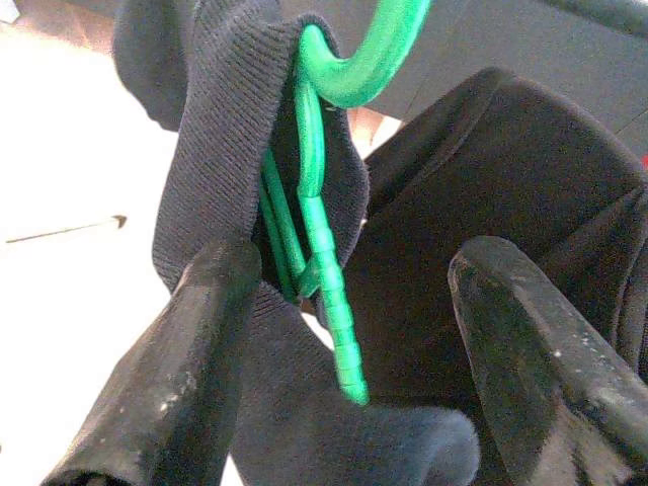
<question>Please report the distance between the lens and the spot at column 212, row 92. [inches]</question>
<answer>around 4in</answer>
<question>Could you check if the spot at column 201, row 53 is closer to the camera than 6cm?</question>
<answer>no</answer>
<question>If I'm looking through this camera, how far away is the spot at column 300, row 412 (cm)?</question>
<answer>around 10cm</answer>
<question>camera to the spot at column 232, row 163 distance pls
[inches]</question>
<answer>around 4in</answer>
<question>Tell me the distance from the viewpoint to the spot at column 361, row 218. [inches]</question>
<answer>around 5in</answer>
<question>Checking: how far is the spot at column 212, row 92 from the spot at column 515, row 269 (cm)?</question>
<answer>around 8cm</answer>
